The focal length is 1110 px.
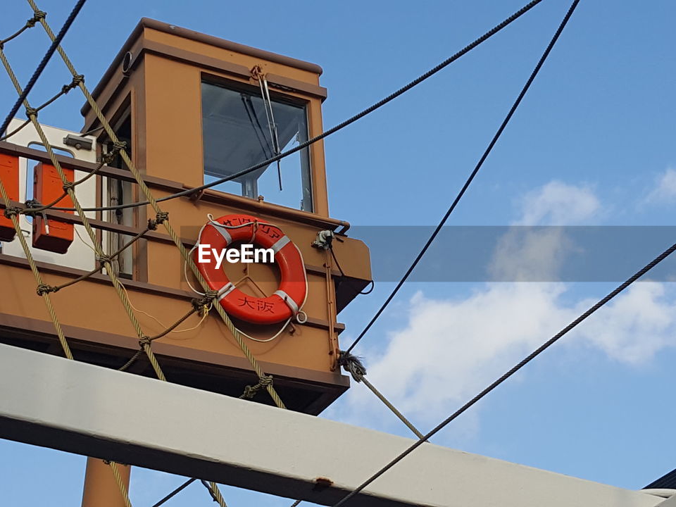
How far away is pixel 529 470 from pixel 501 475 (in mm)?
165

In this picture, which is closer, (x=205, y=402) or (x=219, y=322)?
(x=205, y=402)

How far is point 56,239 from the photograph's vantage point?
6923mm

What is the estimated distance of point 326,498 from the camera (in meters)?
4.73

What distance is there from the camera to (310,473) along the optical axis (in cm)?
464

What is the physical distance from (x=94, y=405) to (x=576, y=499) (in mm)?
2283

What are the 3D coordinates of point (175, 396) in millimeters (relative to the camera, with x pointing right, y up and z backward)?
(-660, -583, -4511)

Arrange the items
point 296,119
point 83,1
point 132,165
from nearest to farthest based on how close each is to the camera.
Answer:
point 83,1, point 132,165, point 296,119

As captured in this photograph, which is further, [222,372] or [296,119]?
[296,119]

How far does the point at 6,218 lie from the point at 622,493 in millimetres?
3994

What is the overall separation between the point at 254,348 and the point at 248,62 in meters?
2.40

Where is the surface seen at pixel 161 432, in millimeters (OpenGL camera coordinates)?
(-702, -710, -4412)

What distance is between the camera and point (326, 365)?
7746 mm

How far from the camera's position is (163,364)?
7.19 metres

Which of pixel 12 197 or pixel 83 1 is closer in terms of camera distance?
pixel 83 1

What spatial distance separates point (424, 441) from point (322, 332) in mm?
3158

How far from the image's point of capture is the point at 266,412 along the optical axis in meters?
4.66

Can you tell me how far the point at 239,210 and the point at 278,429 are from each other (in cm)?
352

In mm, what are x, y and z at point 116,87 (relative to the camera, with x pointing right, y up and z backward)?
(-1724, 1291, -8623)

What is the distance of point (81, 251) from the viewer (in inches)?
317

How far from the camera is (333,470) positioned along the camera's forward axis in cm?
469

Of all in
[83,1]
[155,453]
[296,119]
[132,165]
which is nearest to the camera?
[83,1]

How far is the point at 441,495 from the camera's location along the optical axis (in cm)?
488
